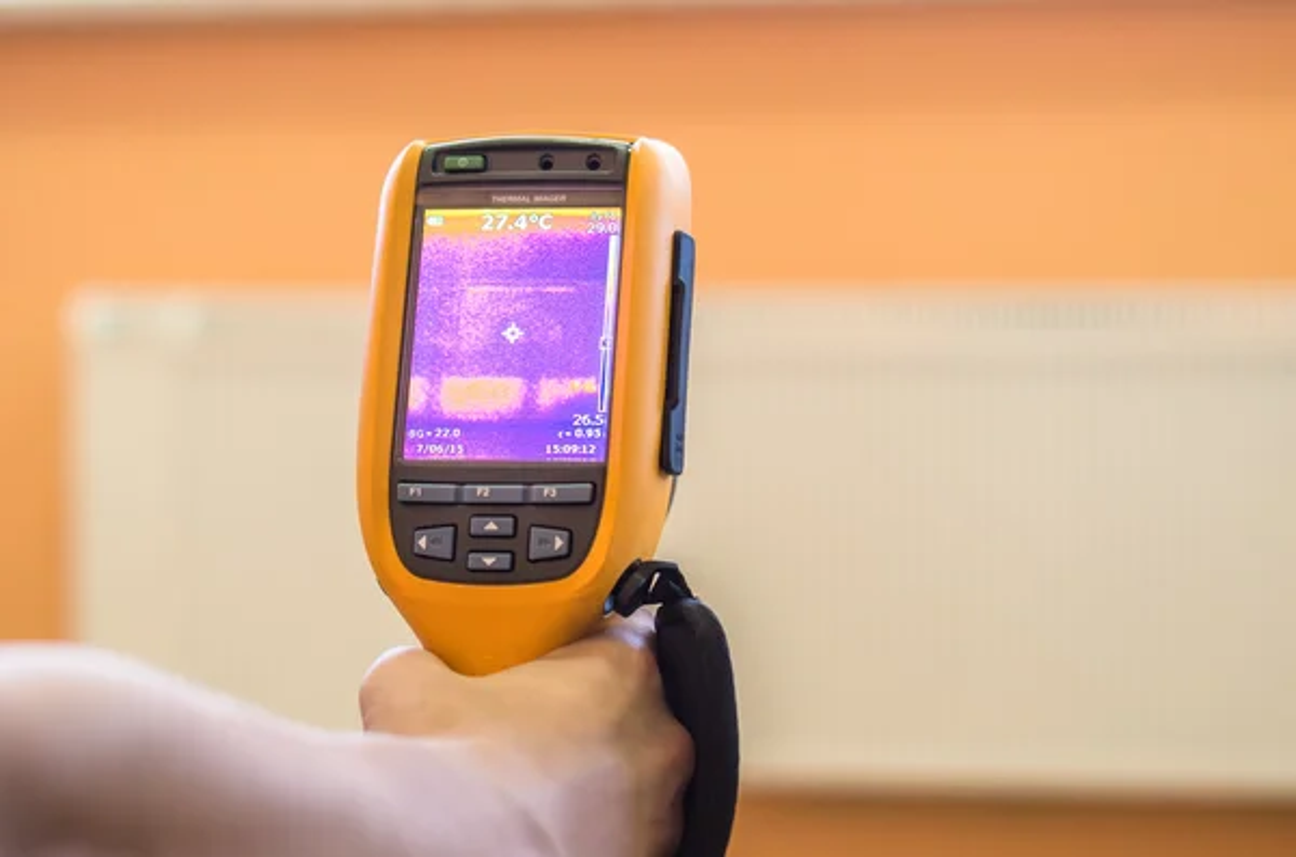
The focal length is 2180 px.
- Grasp planning: width of the thermal imaging camera located at column 523, row 383? (in centimetres) Reply in plain English.
- In reality, the thermal imaging camera located at column 523, row 383 is 8.8 cm wide.
